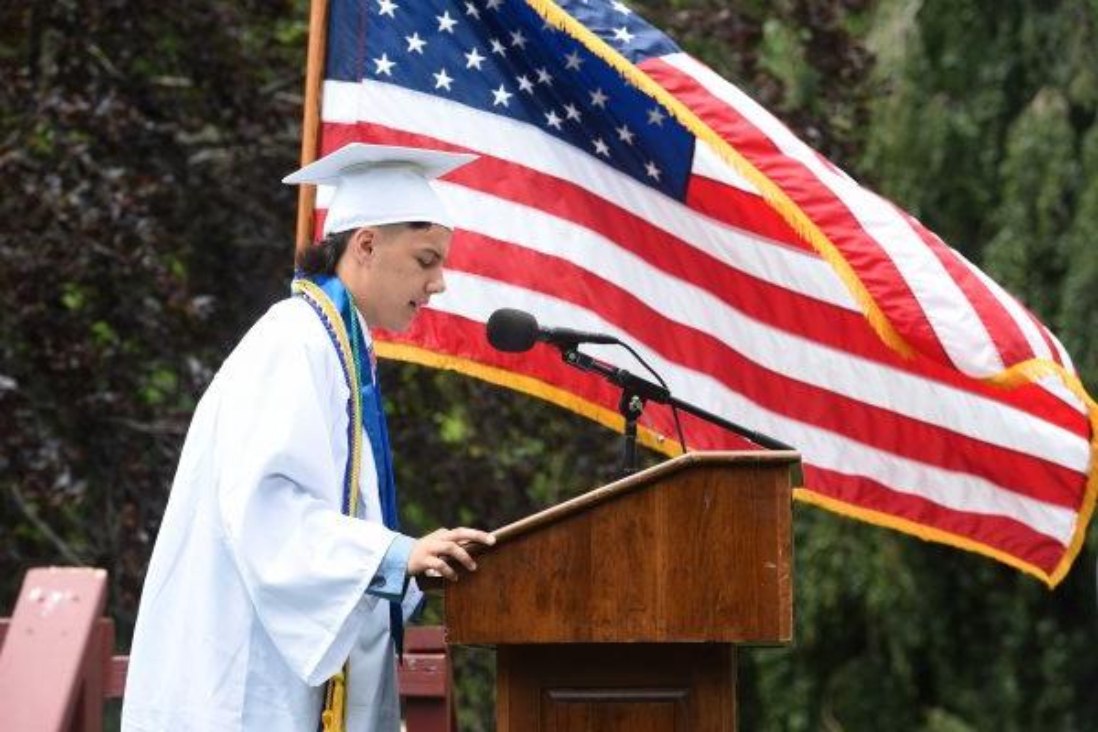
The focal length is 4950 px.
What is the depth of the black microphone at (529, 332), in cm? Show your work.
Edge pixels: (486, 338), (617, 339)
Physical size across the view ≈ 25.4 cm
Size in the image = √((617 - 486)² + (339 - 338)²) = 131 px
Distance = focal length · physical size / size in the image = 4950 · 25.4 / 131 = 959.8 cm
